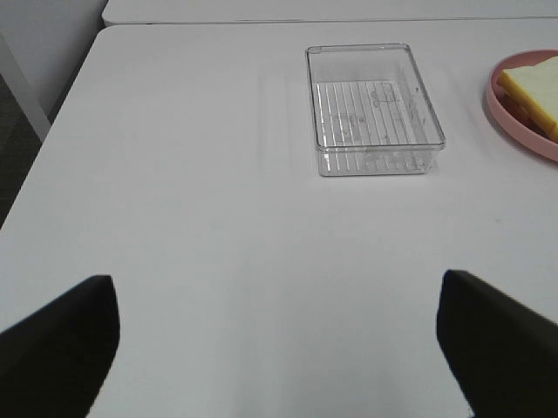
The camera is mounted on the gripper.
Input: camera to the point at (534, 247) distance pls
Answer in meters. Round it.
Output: About 0.42 m
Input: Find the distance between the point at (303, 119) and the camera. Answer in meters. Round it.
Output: About 0.54 m
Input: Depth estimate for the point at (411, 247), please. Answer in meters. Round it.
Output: About 0.42 m
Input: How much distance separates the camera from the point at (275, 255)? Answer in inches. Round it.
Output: About 16 in
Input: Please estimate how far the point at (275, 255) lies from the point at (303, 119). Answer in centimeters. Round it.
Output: About 20 cm
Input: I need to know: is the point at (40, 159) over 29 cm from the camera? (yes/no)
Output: Yes
